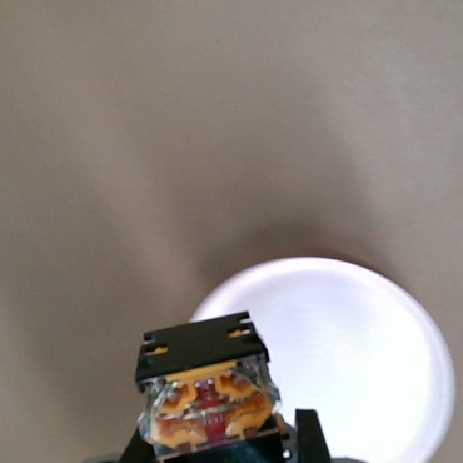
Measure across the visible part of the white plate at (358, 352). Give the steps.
True size ≈ 17.1 cm
Edge pixels: (257, 266), (437, 446)
Size in the image = √((437 − 257)² + (446 − 266)²) = 255 px
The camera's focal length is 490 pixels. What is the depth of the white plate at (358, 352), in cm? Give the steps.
Distance from the camera = focal length × true size / size in the image = 490 × 17.1 / 255 = 32.9 cm
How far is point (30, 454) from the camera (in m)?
0.40
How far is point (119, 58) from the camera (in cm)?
31.8
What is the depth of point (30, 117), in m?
0.34
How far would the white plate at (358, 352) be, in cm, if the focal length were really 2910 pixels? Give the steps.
Distance from the camera = focal length × true size / size in the image = 2910 × 17.1 / 255 = 195.1 cm
